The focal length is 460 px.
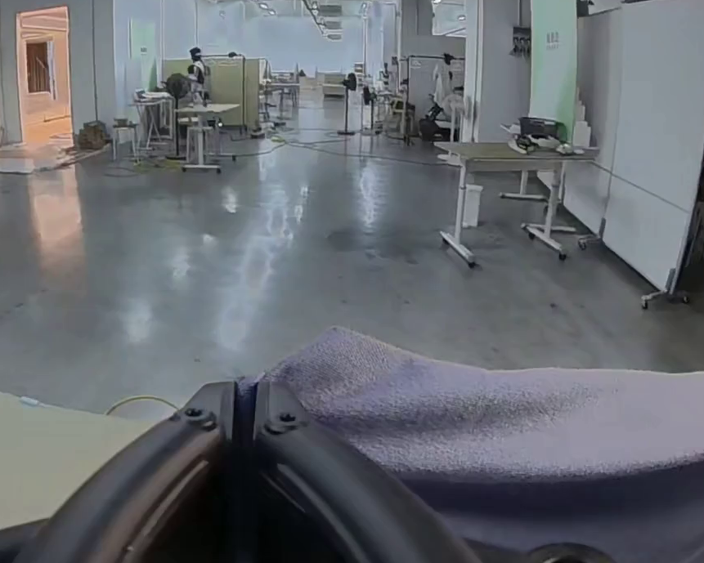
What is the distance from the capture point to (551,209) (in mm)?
3604

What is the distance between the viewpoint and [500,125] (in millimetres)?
5462

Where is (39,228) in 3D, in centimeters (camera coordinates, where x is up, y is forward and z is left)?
(34.7, 317.6, 252.0)

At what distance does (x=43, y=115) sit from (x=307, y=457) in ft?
26.003

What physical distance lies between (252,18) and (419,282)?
5.411 meters

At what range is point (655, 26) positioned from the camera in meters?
2.369

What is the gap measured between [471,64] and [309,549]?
6.426 metres

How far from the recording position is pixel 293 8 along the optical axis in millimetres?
6070

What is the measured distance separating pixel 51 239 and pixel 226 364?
6.859 feet

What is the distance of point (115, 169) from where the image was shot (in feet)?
16.506

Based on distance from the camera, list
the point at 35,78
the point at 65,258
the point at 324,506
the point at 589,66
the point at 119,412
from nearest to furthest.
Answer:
the point at 324,506, the point at 119,412, the point at 65,258, the point at 589,66, the point at 35,78

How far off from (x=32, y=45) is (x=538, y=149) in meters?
7.263

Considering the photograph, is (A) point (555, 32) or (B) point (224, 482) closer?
(B) point (224, 482)

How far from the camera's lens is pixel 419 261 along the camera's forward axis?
311.8 cm

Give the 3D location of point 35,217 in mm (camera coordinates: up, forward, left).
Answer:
(467, 3393, 2751)

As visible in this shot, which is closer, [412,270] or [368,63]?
[412,270]

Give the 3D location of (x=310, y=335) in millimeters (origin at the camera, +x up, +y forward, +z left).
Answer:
(-264, 2260, 196)

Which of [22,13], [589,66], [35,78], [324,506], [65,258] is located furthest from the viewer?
[35,78]

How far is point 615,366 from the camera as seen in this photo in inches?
79.64

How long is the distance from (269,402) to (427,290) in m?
2.685

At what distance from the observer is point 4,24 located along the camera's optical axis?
16.338 ft

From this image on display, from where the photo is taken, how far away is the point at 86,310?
2.210 metres
